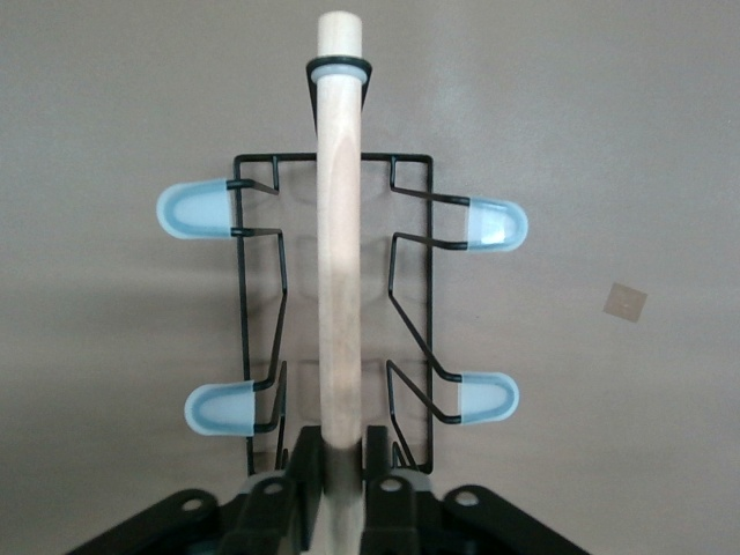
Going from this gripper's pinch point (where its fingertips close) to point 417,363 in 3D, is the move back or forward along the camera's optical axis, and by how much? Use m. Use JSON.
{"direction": "forward", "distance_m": 0.166}

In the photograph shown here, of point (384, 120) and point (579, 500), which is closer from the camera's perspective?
point (384, 120)

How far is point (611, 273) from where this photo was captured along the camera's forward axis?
0.34 meters

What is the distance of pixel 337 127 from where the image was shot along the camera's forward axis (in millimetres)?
128

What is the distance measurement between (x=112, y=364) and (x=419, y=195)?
0.24m

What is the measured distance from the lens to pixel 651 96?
1.057 feet

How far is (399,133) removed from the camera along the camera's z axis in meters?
0.31

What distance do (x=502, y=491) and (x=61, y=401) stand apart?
330 mm

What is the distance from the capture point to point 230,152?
0.30 metres

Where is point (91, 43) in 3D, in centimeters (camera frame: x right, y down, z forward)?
(-18.0, -15.3, 28.5)

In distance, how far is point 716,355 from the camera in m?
0.35

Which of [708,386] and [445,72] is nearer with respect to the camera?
[445,72]

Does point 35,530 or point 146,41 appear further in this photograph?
point 35,530

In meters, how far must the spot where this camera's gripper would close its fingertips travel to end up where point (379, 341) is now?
0.16

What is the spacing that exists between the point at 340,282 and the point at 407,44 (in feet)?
0.78

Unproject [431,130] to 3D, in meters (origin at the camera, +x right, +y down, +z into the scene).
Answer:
(0.041, -0.106, 0.311)

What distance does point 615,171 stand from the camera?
326mm

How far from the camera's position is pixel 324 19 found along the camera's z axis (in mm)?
125

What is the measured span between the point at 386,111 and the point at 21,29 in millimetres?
235

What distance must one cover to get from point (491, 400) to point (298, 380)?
17.7 centimetres

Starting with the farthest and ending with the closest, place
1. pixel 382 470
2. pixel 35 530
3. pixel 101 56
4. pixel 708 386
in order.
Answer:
pixel 708 386, pixel 35 530, pixel 101 56, pixel 382 470

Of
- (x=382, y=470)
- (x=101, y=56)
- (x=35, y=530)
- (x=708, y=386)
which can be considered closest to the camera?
(x=382, y=470)

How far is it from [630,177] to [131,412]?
0.40 metres

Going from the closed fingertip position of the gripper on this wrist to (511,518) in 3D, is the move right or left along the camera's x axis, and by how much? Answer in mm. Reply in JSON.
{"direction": "right", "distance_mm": 42}

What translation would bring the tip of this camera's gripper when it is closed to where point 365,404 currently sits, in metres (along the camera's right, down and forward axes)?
(0.005, 0.027, 0.165)

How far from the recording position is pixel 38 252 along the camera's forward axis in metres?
0.30

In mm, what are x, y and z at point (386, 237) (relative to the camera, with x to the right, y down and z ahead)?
(9, -32, 317)
